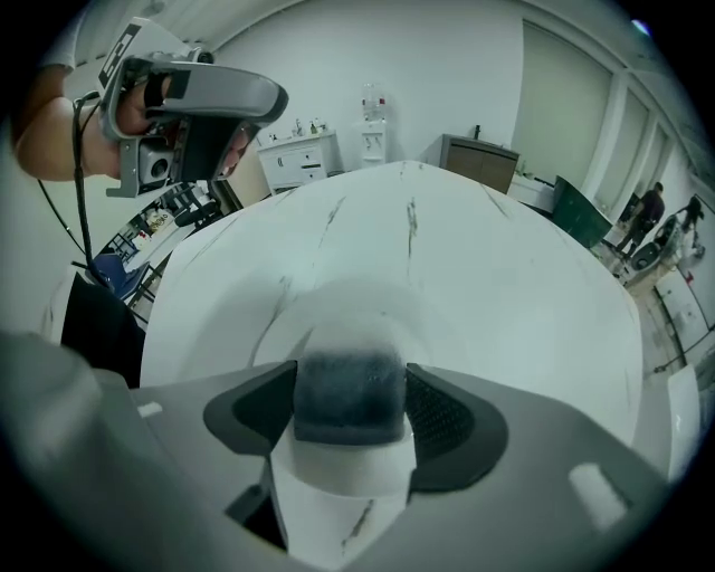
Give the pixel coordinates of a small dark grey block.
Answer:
(348,396)

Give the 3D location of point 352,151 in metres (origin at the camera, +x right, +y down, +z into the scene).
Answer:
(-0.047, -0.968, 1.008)

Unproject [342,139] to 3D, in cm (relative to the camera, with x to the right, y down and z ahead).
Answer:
(-11.6, -103.0, 94.5)

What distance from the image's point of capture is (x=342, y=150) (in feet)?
3.326

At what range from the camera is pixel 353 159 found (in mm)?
1052

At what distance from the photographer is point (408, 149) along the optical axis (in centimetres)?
92.3

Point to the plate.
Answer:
(335, 313)

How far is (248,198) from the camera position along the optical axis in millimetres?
1247

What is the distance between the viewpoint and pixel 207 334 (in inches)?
5.60

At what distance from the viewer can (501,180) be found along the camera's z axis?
0.772m

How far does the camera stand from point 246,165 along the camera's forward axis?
1.103 m

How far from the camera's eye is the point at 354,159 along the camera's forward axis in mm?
1052
